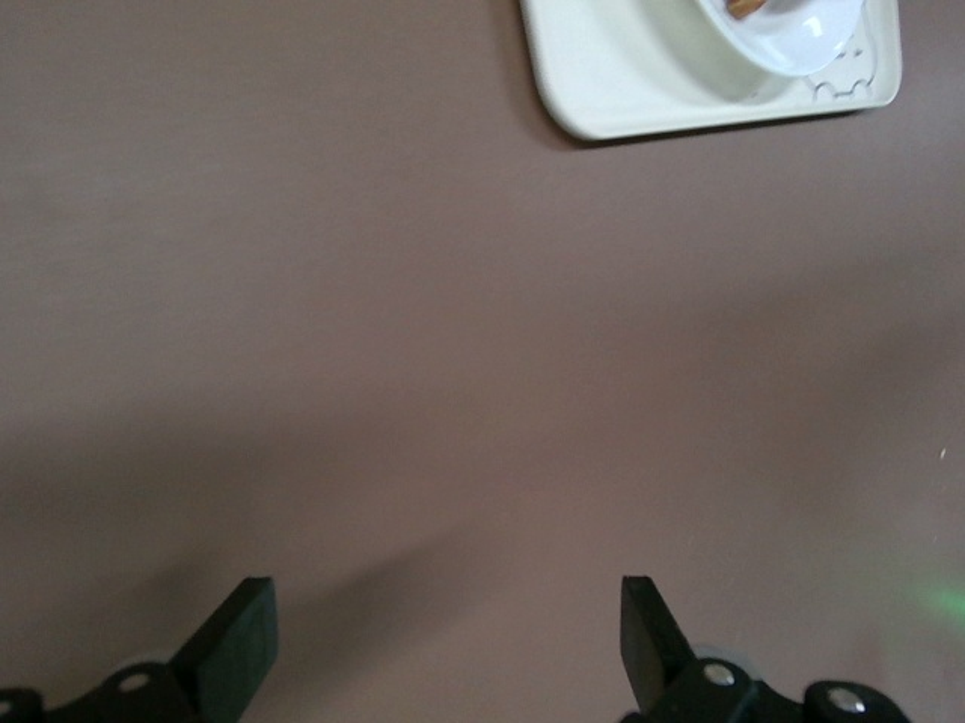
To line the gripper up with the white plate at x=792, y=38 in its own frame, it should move 21.2 cm to the right and 26.1 cm up.
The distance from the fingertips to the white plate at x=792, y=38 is 41.5 cm.
